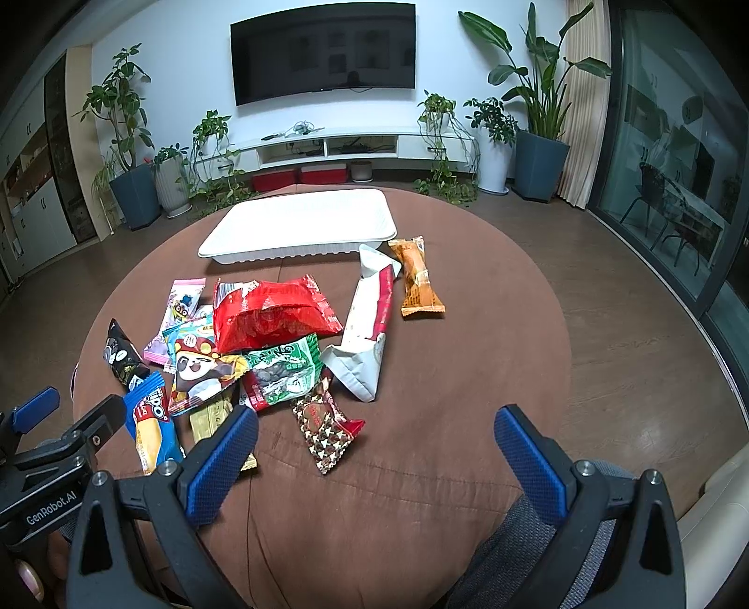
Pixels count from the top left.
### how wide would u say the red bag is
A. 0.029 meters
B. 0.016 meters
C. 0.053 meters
C. 0.053 meters

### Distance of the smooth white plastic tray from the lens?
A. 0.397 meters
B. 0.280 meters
A. 0.397 meters

